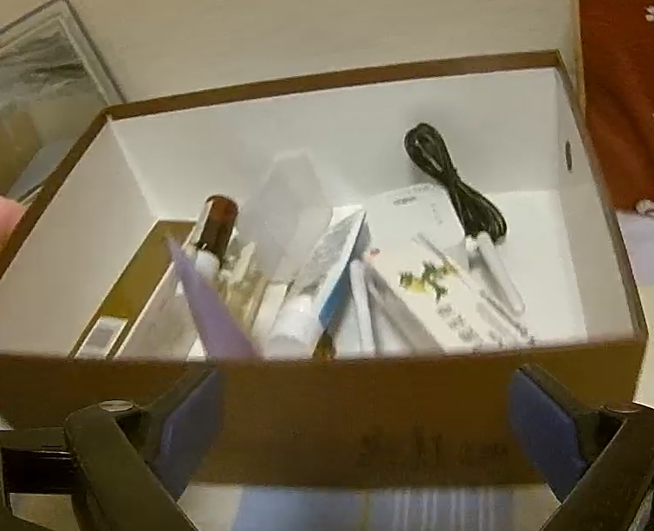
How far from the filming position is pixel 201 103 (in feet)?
1.50

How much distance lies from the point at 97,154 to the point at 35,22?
22.1cm

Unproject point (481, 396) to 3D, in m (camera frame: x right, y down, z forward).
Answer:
(0.061, 0.053, 0.251)

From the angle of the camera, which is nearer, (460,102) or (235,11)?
(460,102)

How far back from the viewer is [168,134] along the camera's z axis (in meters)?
0.48

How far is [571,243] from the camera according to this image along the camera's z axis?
1.358 ft

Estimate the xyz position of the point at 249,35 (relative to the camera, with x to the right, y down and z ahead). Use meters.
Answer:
(-0.079, -0.226, 0.610)

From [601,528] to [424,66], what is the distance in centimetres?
38.8

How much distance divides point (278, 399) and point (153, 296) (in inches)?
5.91

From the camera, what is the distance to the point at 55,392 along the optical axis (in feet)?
0.98

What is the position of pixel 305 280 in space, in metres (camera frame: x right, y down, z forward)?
(-0.014, 0.009, 0.405)

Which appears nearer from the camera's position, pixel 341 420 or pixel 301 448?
pixel 341 420

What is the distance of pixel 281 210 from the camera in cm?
49.5

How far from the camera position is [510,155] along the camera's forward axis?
0.45 m

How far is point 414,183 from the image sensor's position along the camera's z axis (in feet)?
1.58

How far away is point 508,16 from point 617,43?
0.761ft

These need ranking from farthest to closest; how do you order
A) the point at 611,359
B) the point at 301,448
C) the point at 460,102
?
the point at 460,102 → the point at 301,448 → the point at 611,359

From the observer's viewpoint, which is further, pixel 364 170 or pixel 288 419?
pixel 364 170

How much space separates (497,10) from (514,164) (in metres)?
0.20

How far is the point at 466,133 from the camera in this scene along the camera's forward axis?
44.3 cm

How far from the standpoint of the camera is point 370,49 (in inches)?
23.90

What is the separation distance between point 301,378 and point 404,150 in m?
0.25

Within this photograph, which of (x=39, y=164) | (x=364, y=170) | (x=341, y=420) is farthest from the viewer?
(x=39, y=164)
